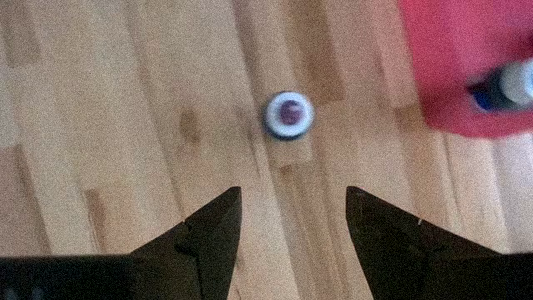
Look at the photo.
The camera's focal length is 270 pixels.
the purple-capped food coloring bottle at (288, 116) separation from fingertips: 0.07 m
